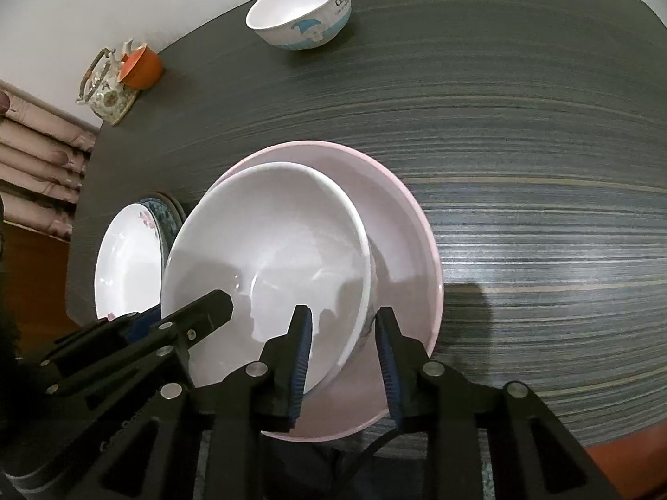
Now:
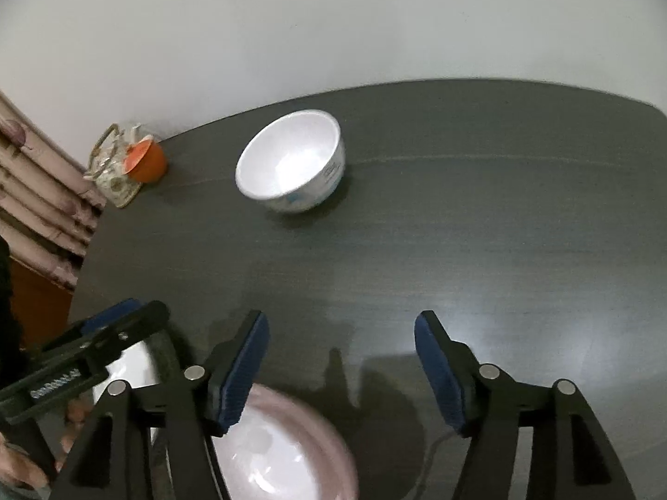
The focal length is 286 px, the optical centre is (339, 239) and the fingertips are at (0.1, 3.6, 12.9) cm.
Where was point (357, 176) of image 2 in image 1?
[363, 19]
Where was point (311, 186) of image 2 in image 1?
[322, 13]
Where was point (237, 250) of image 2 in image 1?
[247, 99]
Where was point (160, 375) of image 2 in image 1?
[167, 247]
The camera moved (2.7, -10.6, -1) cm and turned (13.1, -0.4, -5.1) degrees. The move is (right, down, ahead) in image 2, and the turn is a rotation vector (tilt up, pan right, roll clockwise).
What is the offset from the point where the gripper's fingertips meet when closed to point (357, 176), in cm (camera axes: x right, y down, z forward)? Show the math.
Same point in image 1: (363, 19)
Lens distortion: too large to triangulate
Depth by eye: about 29.9 cm
Right of the camera: about 2.0 cm
Down from the camera: about -6.8 cm
From the fingertips = (right, down, depth) - fingertips = (2.0, -6.8, 29.9) - (0.1, 3.6, 12.9) = (1.9, -10.4, 17.0) cm
Would the fingertips close on that exact spot? no
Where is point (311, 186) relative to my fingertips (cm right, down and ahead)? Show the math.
Same point in image 1: (322, 13)
Lens distortion: too large to triangulate
Depth by eye: about 24.0 cm
Right of the camera = (x - centre x) * depth / focal length = (311 - 339) * 24.0 / 286 = -2.3 cm
Down from the camera = (y - centre y) * depth / focal length = (186 - 239) * 24.0 / 286 = -4.4 cm
From the fingertips = (right, down, depth) - fingertips = (-2.3, -4.4, 24.0) - (0.1, 3.6, 12.9) = (-2.4, -8.0, 11.1) cm
Would the fingertips close on that exact spot? no
